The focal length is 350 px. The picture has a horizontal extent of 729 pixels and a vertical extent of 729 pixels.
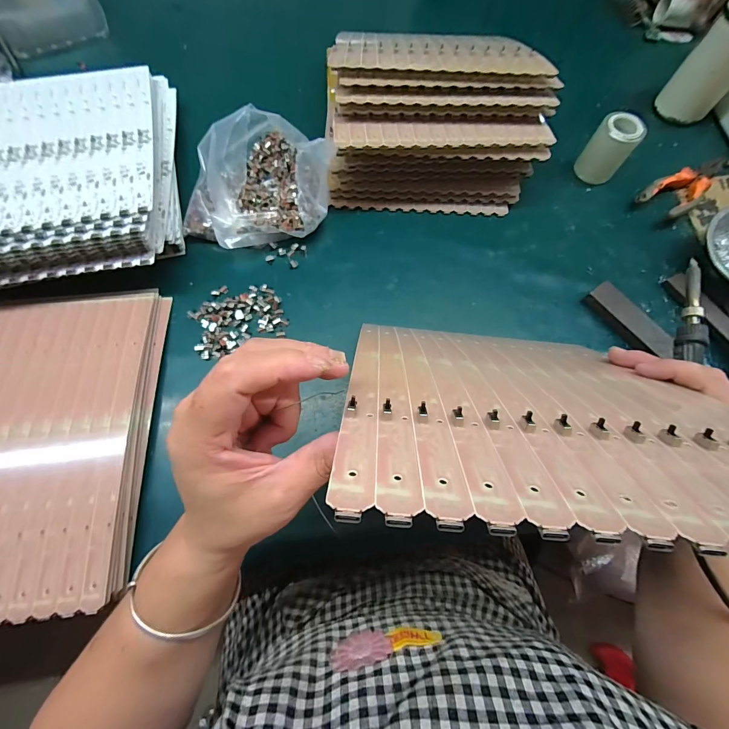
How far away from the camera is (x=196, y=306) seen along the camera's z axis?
0.387m

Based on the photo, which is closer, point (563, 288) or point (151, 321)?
point (151, 321)

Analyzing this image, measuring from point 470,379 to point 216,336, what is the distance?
276 mm

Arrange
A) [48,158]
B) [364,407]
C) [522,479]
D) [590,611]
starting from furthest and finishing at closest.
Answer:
[590,611]
[48,158]
[364,407]
[522,479]

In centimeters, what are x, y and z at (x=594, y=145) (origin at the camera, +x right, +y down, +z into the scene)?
(28.6, -27.2, 43.0)

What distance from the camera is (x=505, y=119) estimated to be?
0.385 m

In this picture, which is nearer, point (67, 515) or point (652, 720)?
point (652, 720)

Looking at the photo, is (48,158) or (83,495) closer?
(83,495)

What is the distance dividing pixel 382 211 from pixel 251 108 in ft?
0.578

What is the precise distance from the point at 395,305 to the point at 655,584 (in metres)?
0.344

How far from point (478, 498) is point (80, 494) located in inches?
13.19

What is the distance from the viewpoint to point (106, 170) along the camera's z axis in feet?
1.240

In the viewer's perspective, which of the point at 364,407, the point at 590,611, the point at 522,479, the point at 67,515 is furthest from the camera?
the point at 590,611

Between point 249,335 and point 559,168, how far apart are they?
1.491 ft

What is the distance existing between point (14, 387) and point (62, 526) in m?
0.145

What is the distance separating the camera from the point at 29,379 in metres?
0.334

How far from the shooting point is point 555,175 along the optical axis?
1.501ft

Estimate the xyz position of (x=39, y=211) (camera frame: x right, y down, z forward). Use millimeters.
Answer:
(-322, -151, 344)

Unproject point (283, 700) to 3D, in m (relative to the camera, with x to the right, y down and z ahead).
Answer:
(-0.043, 0.180, 0.186)

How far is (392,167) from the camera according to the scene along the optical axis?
15.65 inches

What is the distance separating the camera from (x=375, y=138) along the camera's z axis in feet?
1.208

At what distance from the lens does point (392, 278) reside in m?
0.409

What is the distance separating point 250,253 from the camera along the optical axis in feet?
1.360
